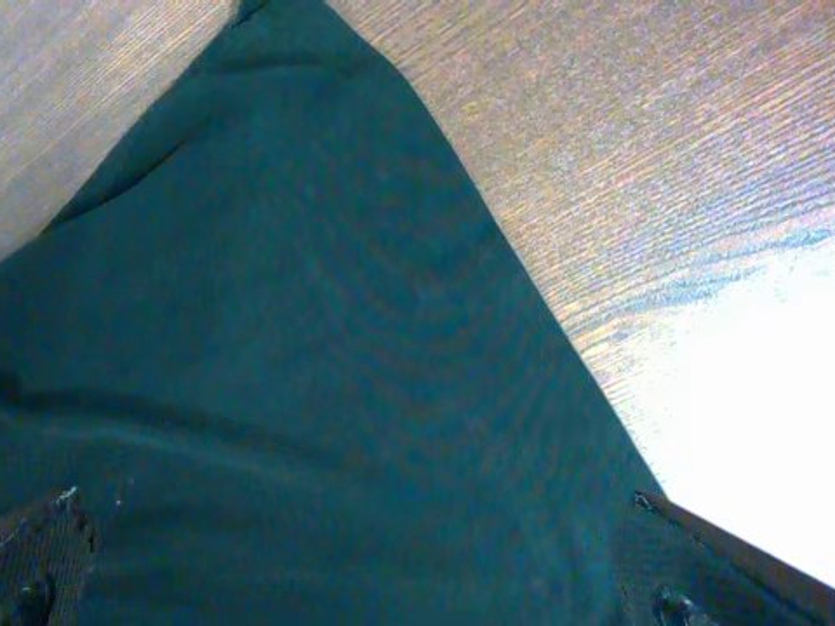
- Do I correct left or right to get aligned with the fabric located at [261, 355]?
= left
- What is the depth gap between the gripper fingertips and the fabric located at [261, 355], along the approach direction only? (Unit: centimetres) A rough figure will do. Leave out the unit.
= 22
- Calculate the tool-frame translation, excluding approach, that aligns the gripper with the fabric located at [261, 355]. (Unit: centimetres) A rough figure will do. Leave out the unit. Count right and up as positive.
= -5, -9
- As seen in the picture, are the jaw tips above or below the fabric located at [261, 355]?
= below
